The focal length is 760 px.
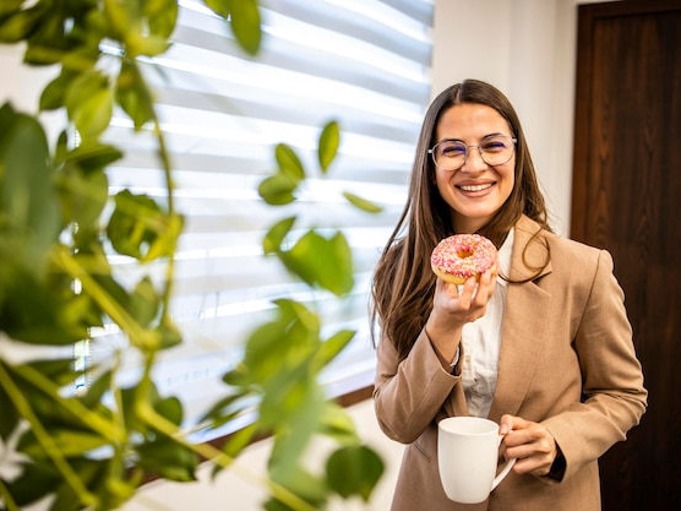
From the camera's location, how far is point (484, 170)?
1494 mm

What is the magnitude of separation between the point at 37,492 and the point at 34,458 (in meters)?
0.02

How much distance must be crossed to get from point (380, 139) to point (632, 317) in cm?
147

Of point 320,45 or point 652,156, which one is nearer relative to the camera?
point 320,45

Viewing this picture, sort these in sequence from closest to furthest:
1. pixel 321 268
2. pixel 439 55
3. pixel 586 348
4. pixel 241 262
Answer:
pixel 321 268 < pixel 586 348 < pixel 241 262 < pixel 439 55

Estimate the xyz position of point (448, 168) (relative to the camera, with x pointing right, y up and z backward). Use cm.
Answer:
(21, 17, -152)

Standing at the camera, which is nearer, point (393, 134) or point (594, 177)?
point (393, 134)

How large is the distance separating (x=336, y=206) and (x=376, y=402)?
1.03 metres

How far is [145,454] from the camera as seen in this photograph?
0.38 meters

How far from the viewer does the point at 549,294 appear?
147cm

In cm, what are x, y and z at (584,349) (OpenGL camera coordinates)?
(47, -18, -147)

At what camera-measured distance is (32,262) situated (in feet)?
0.88

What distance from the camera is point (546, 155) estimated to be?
10.9 ft

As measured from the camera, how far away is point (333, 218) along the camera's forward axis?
2352 mm

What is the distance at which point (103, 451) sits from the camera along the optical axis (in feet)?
5.24

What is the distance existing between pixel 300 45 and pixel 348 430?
1983mm

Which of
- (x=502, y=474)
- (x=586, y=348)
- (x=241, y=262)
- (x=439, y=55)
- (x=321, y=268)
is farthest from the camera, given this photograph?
(x=439, y=55)

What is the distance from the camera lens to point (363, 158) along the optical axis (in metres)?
2.58

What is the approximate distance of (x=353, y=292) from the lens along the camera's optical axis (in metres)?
0.33

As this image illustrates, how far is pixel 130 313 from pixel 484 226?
1275 millimetres

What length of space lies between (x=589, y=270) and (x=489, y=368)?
27cm

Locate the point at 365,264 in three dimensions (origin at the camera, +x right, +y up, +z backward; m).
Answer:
(0.09, -0.03, -2.67)

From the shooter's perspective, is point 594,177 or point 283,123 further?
point 594,177
